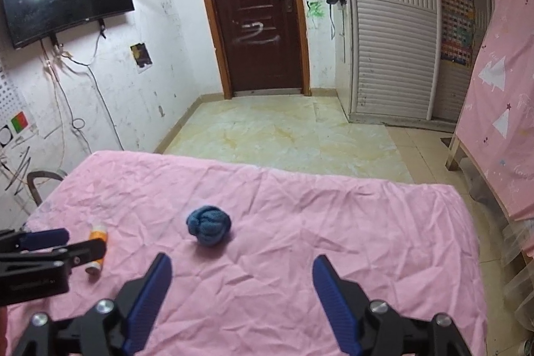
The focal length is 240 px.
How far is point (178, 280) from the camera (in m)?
0.190
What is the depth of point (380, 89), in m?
1.501
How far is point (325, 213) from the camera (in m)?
0.212
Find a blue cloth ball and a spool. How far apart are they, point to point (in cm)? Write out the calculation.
Blue cloth ball: pixel (210, 224), depth ~ 19.9 cm
Spool: pixel (100, 231), depth ~ 23.1 cm
Difference across the image ~ 12.8 cm
Depth difference = 23.1 - 19.9 = 3.2 cm
Total distance = sqrt(difference across the image**2 + depth difference**2) = sqrt(12.8**2 + 3.2**2) = 13.2 cm
